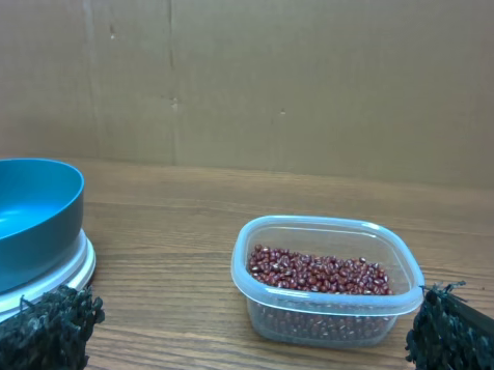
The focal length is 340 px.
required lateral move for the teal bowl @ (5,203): left
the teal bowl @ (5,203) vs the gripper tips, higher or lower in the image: higher
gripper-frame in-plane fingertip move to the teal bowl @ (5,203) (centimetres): left: 27.7, down: 9.9
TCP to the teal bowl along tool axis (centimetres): 25.0
